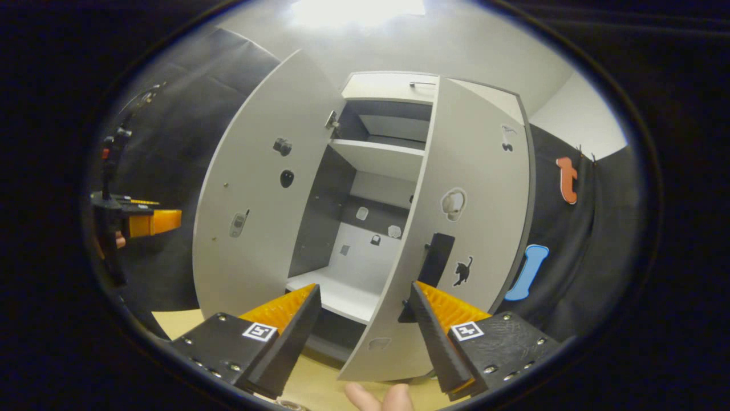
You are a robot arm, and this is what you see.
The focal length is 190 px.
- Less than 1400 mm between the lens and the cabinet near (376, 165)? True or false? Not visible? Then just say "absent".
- true
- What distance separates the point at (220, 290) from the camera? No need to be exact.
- 204 mm
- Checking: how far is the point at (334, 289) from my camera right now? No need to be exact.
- 495 mm
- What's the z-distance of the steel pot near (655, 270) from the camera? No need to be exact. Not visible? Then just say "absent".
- absent
